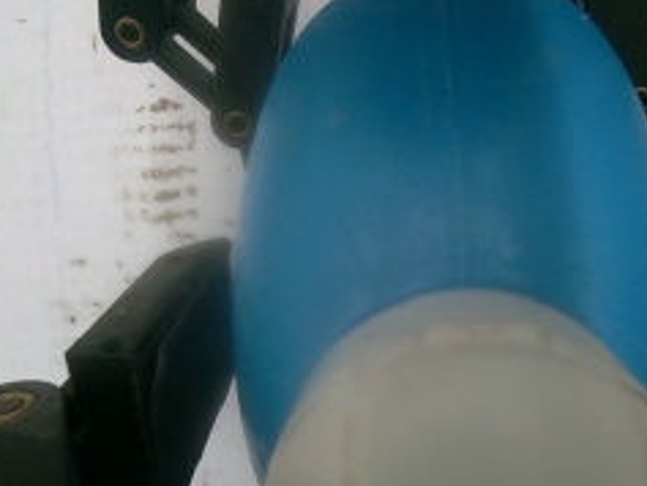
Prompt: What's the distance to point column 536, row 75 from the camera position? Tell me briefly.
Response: From the lens, point column 536, row 75 is about 0.062 metres away.

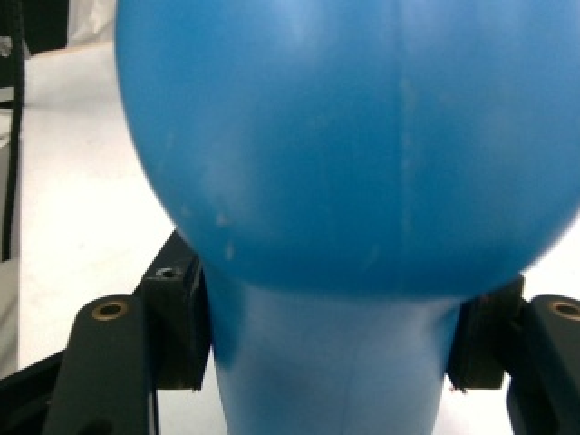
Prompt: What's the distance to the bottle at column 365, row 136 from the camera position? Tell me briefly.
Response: From the lens, the bottle at column 365, row 136 is about 0.042 metres away.

